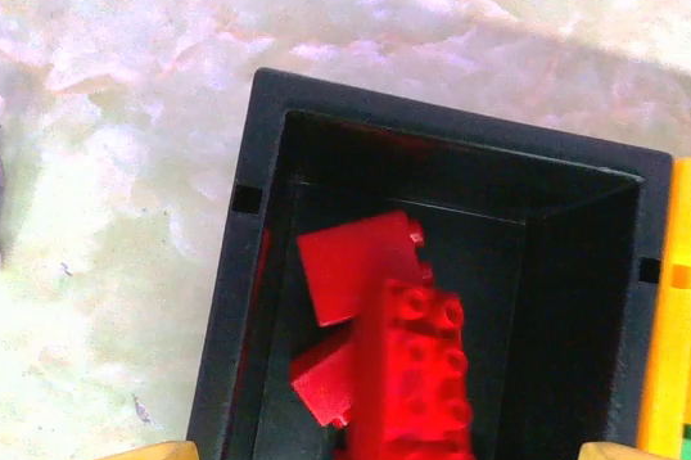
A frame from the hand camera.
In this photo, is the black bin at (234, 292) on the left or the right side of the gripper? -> left
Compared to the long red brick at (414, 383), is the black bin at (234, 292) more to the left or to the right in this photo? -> left
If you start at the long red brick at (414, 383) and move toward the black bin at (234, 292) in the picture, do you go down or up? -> up
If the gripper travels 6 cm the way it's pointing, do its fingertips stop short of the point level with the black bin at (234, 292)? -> No
